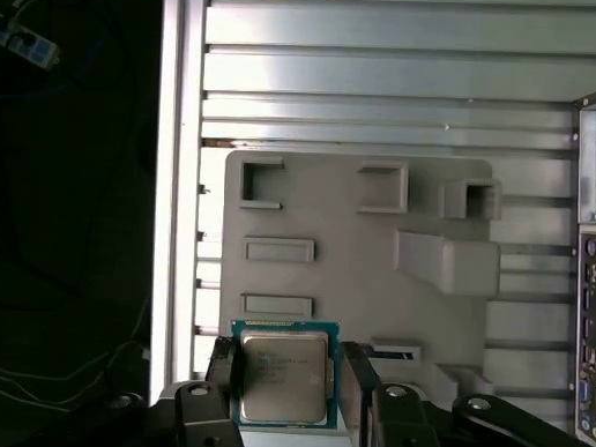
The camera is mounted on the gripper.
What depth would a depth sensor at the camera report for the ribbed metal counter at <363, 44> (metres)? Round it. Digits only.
0.38
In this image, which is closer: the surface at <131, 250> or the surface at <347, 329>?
surface at <347, 329>
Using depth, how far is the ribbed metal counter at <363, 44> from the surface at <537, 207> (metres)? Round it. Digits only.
0.20
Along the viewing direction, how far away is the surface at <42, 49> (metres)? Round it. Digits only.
1.18
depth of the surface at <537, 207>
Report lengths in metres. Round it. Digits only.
0.39
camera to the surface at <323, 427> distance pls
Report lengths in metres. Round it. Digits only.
0.16
